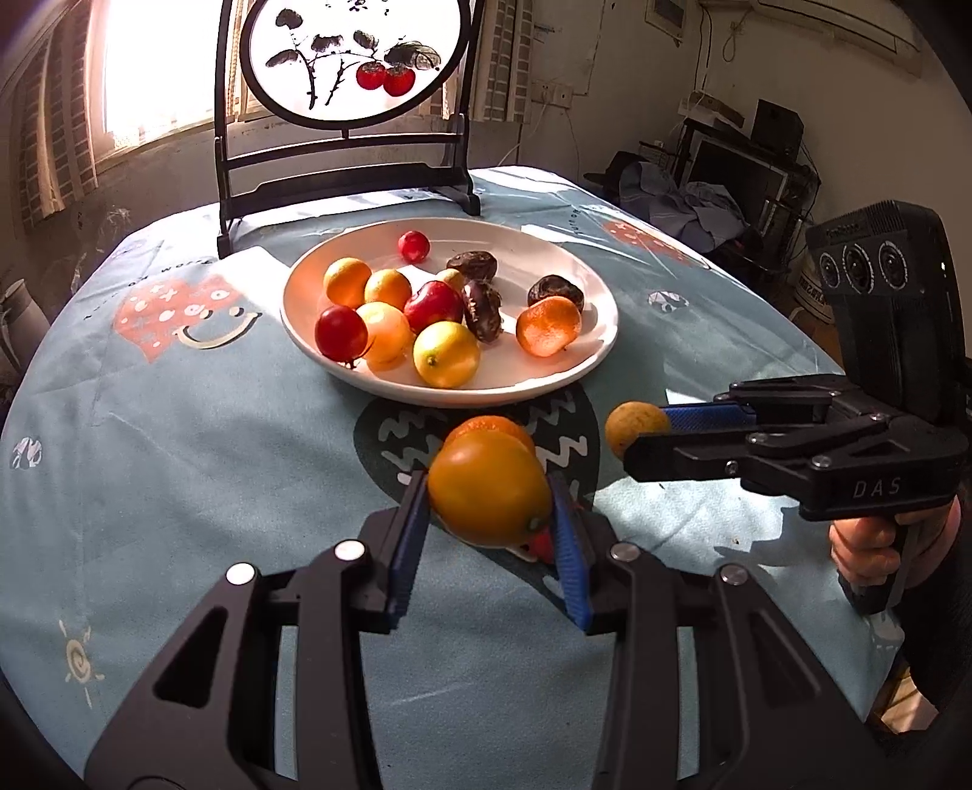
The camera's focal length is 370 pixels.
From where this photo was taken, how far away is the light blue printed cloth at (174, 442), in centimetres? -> About 16.5 cm.
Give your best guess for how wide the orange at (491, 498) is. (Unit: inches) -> I'd say 1.4 in.
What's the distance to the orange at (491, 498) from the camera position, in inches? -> Roughly 4.1 in.
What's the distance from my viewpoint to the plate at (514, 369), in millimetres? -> Approximately 246 mm.
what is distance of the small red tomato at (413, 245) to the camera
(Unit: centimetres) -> 32.8 cm or so.
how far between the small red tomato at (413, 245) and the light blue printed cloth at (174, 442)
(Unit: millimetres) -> I get 262 mm.
